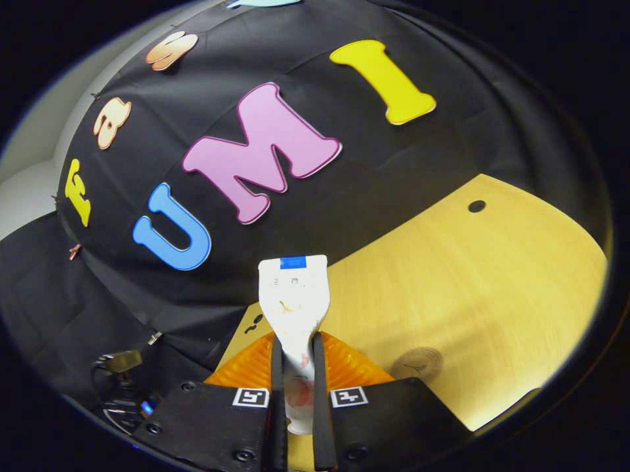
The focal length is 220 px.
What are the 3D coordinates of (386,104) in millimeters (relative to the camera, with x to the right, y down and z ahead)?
(190, -378, 420)

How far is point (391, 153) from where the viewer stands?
0.500 meters

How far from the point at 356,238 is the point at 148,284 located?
902 millimetres

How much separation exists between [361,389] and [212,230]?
2.132ft

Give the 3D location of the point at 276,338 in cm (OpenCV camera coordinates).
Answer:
(-2.3, 7.5, 12.0)

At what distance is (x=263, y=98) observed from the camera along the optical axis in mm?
410

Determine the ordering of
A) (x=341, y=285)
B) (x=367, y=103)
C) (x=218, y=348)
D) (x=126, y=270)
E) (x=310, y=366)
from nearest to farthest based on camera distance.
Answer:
(x=310, y=366) < (x=367, y=103) < (x=341, y=285) < (x=126, y=270) < (x=218, y=348)

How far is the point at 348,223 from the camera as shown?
62.0cm

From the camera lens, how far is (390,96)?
404 millimetres

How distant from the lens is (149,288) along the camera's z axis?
0.716 m

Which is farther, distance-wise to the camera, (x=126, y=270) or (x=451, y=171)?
(x=126, y=270)

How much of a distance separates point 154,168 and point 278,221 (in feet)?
1.458

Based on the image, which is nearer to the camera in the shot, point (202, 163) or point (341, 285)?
point (202, 163)

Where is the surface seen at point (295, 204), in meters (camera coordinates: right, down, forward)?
(-0.053, -0.098, 0.580)

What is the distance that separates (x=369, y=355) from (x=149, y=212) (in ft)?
2.571

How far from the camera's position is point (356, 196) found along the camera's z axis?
57.1 cm

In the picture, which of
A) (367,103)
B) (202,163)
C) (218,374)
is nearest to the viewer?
(218,374)

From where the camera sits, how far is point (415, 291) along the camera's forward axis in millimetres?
394

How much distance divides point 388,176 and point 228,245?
0.539 meters

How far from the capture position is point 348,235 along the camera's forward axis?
0.643m

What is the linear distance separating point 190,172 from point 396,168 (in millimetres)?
574

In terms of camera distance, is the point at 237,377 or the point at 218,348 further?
the point at 218,348

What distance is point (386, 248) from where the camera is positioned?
0.591m
